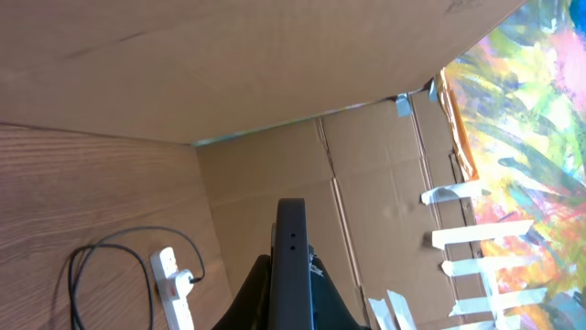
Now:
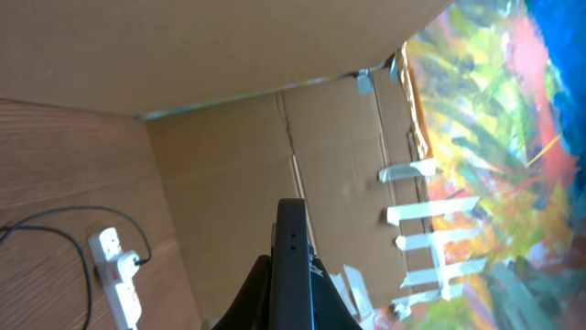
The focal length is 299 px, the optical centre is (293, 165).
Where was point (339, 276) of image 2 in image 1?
[382, 301]
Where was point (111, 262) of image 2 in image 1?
[169, 279]
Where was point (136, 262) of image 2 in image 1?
[191, 280]
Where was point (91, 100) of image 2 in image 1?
[155, 131]
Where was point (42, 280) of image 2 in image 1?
[115, 293]
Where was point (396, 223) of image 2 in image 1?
[441, 247]
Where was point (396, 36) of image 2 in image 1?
[436, 61]
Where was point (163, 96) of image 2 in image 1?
[215, 126]
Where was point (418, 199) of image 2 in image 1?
[465, 222]
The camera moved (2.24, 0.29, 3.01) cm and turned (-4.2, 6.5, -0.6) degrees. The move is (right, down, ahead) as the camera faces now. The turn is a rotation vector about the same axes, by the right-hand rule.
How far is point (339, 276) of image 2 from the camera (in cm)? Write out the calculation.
Same point in image 1: (382, 301)
Lens distortion: small
Without the rotation = (382, 301) rotated by (4.2, -6.5, 0.6) degrees = (343, 273)
Shift in x = 343 - 339 = 4 px, too small to triangulate
Estimated depth ≈ 101.4 cm
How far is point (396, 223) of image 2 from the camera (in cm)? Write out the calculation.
Same point in image 1: (441, 247)
Lens distortion: small
Without the rotation = (441, 247) rotated by (4.2, -6.5, 0.6) degrees = (398, 222)
Shift in x = 398 - 396 = 2 px, too small to triangulate
Estimated depth ≈ 100.1 cm
